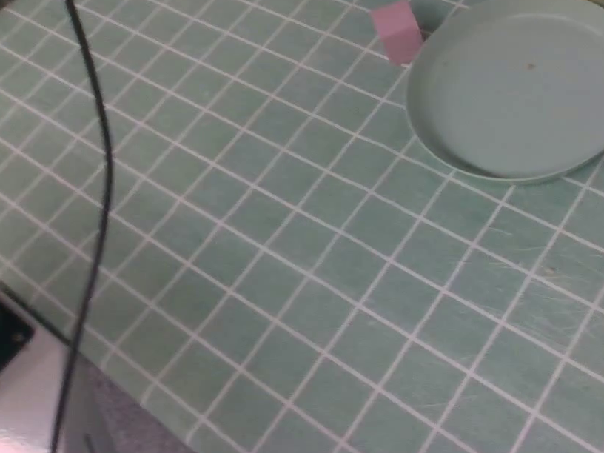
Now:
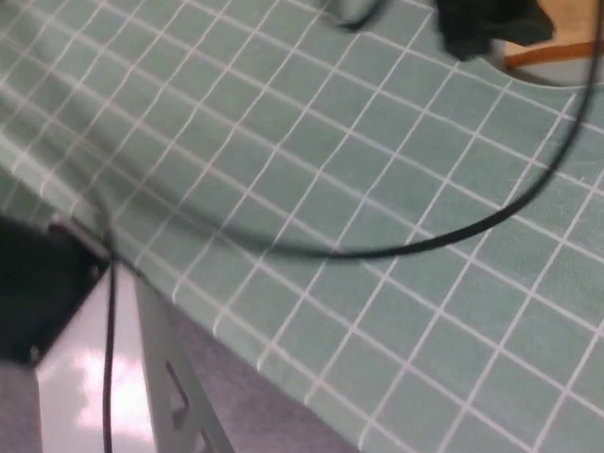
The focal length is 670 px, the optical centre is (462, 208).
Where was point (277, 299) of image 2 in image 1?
[212, 372]
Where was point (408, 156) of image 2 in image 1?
[353, 234]
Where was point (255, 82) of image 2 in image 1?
[203, 158]
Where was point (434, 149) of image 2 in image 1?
[379, 229]
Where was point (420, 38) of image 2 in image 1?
[370, 124]
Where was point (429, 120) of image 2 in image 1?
[375, 201]
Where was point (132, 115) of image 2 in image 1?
[72, 184]
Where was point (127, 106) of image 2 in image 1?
[68, 175]
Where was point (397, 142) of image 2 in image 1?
[342, 220]
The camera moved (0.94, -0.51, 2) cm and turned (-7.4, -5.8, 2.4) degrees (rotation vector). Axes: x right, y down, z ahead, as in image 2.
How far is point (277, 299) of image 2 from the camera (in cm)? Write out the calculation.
Same point in image 1: (212, 372)
Lens distortion: small
Without the rotation = (212, 372) rotated by (7.4, 5.8, -2.4) degrees = (296, 287)
Parallax in x = 296 - 277 = 19 px
Pixels from centre = 296 - 462 = -166 px
Depth = (focal length × move right - pixels from centre × move ahead) / parallax = (670 × 0.94 - (-166) × 2) / 19 = (629.8 - (-332)) / 19 = 961.8 / 19 = 50.6 cm
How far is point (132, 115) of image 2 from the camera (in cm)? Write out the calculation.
Same point in image 1: (72, 184)
Lens distortion: small
Without the rotation = (72, 184) rotated by (7.4, 5.8, -2.4) degrees = (152, 114)
Parallax in x = 152 - 132 = 20 px
Pixels from centre = 152 - 462 = -310 px
Depth = (focal length × move right - pixels from centre × move ahead) / parallax = (670 × 0.94 - (-310) × 2) / 20 = (629.8 - (-620)) / 20 = 1249.8 / 20 = 62.5 cm
